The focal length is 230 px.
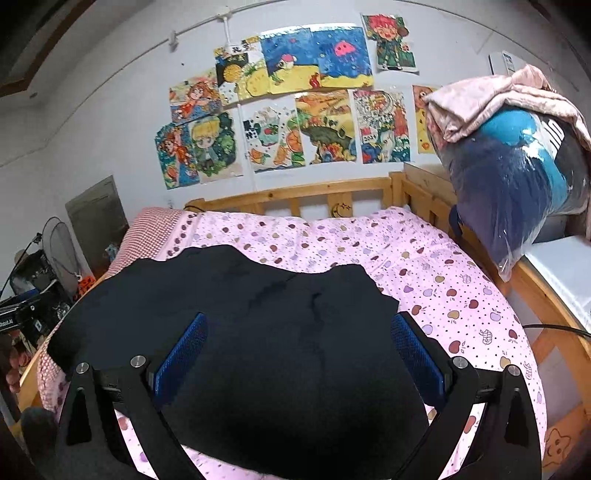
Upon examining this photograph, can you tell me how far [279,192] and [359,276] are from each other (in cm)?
82.6

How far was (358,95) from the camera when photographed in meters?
0.867

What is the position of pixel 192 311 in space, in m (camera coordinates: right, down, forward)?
(-0.112, 0.068, 0.219)

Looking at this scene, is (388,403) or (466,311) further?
(466,311)

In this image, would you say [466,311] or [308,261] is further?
[308,261]

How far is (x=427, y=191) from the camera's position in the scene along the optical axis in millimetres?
743

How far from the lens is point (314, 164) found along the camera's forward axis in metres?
1.049

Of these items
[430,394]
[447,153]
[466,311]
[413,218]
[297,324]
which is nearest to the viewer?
[430,394]

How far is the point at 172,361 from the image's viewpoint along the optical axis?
0.232 feet

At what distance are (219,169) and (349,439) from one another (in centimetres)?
119.6

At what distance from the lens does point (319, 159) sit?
103.6 centimetres

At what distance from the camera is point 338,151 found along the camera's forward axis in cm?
101.1

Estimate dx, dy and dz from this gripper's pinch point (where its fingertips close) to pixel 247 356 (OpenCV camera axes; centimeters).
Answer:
(-4.4, 5.8, 4.9)

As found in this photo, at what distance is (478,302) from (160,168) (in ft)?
4.803

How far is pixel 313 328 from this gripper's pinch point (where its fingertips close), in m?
0.107

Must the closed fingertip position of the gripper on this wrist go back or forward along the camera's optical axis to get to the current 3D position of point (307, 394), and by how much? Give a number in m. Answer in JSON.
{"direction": "forward", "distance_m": 0.026}

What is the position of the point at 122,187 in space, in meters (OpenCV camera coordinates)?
(-1.173, -0.410, 1.164)

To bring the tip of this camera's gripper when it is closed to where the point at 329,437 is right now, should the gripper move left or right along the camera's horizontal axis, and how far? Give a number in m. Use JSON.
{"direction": "right", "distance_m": 0.023}

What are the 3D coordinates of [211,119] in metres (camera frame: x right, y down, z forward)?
(-0.433, -0.650, 0.960)

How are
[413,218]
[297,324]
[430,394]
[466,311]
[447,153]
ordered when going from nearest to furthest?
1. [430,394]
2. [297,324]
3. [466,311]
4. [447,153]
5. [413,218]

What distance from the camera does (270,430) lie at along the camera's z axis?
0.422 feet

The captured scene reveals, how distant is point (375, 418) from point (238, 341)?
13.9cm

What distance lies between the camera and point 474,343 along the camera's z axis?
8.15 inches

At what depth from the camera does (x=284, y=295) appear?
0.270 m

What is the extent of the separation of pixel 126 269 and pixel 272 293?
302 millimetres

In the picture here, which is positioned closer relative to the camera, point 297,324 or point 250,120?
point 297,324

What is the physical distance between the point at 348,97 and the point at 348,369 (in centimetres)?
108.6
